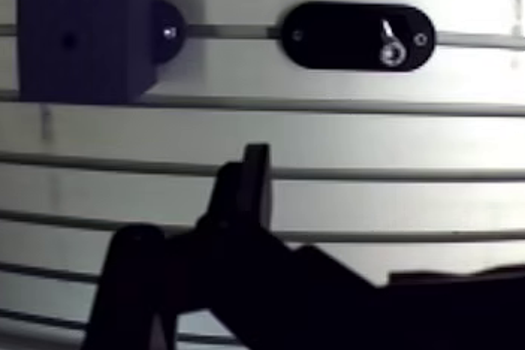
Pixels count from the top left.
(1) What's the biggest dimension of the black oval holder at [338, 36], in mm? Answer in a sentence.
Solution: Physically, the black oval holder at [338, 36] is about 107 mm in length.
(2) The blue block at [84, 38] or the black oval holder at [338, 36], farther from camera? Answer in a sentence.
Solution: Between the blue block at [84, 38] and the black oval holder at [338, 36], the greater distance from the camera belongs to the black oval holder.
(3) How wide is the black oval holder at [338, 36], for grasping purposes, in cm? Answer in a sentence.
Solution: The breadth of the black oval holder at [338, 36] is about 4.4 cm.
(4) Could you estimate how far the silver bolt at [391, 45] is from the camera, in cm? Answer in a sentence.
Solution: Along the camera's viewing axis, the silver bolt at [391, 45] is 37.8 cm out.
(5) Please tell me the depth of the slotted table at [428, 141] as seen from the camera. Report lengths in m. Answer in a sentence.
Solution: The slotted table at [428, 141] appears at a camera distance of 0.406 m.
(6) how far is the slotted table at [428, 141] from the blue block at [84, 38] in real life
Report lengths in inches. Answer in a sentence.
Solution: From the blue block at [84, 38] to the slotted table at [428, 141] it is 9.6 in.
